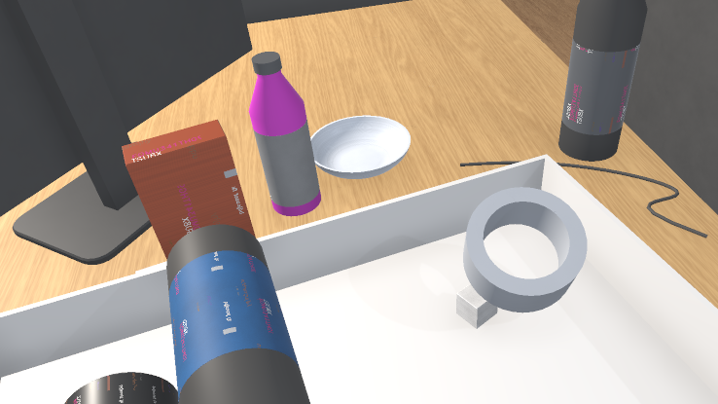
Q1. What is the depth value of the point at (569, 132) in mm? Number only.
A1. 743

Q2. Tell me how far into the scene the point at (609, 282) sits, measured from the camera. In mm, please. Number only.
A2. 578

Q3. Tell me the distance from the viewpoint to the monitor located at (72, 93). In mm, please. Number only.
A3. 660

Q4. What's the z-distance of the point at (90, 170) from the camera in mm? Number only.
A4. 723

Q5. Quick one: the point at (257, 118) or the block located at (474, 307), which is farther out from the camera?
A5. point at (257, 118)

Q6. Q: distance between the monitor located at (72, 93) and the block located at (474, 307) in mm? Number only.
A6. 491

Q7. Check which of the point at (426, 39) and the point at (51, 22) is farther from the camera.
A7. point at (426, 39)

